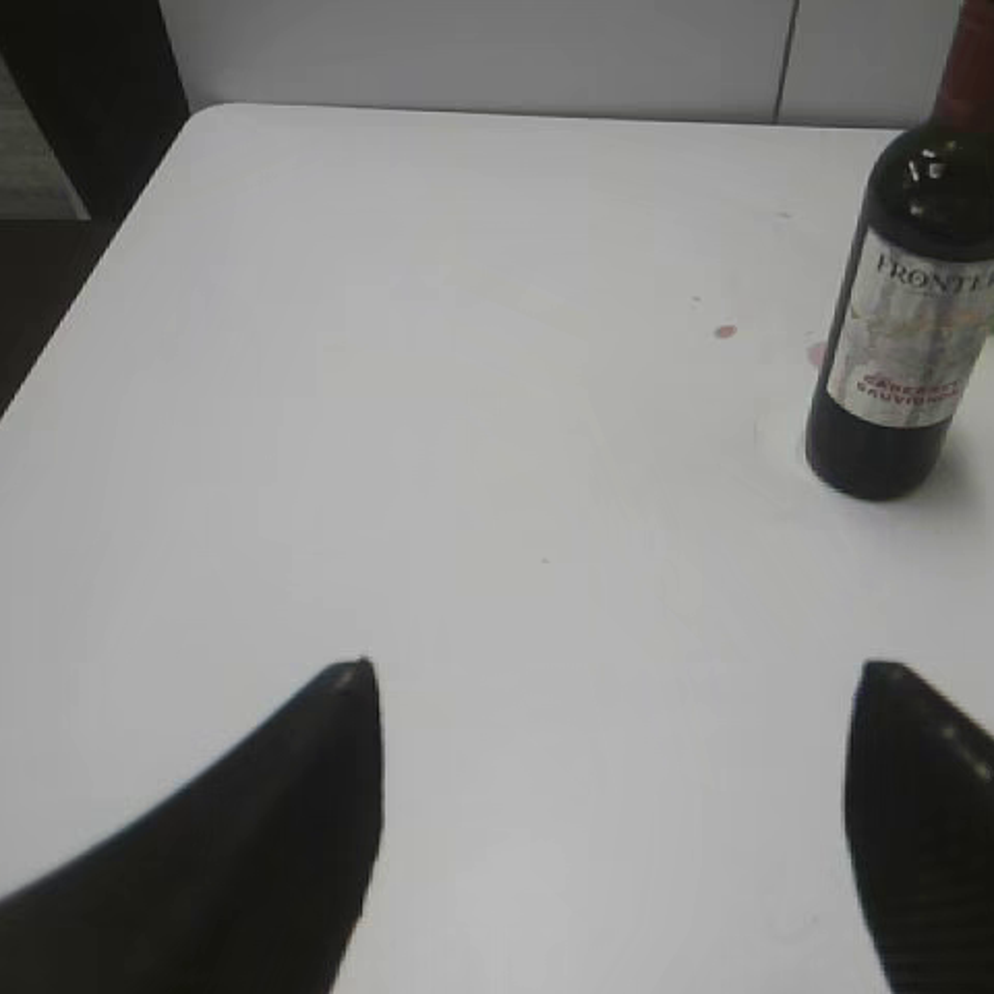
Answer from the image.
lateral and vertical gripper move to the bottle at pixel (x=949, y=195) (centimeters): 11.7 right; 3.7 up
jaw tips to the bottle at pixel (x=949, y=195) forward along the gripper's axis (centimeters): 25.8
